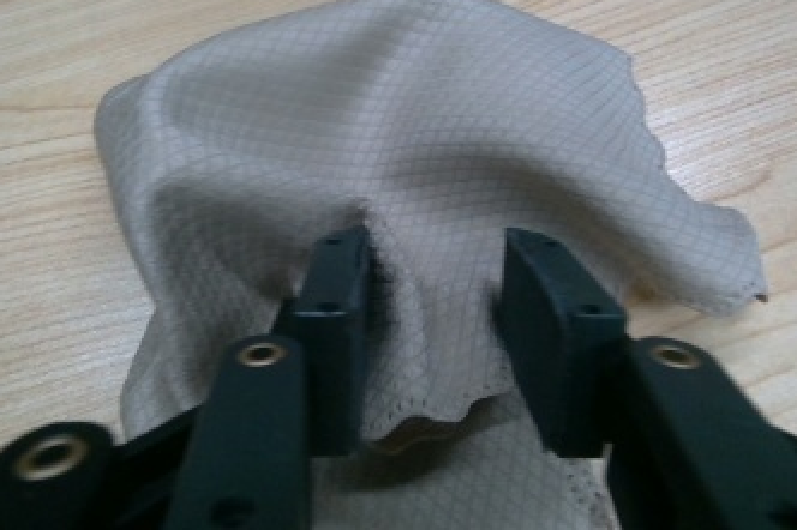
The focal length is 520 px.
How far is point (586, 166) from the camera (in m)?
0.094
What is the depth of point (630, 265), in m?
0.098
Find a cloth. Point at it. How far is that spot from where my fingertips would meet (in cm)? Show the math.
Where the fingertips would meet: at (428, 277), depth ≈ 11.4 cm
Cloth: at (404, 111), depth ≈ 10.4 cm
Ahead = object depth − fingertip depth = 10.4 − 11.4 = -1.0 cm
Right of the fingertips ≈ -0.6 cm
Down from the fingertips ≈ -3.4 cm
Straight-line distance = √(ahead² + right² + down²) = √((-1.0)² + (-0.6)² + (-3.4)²) = 3.6 cm
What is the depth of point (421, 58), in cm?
10.6
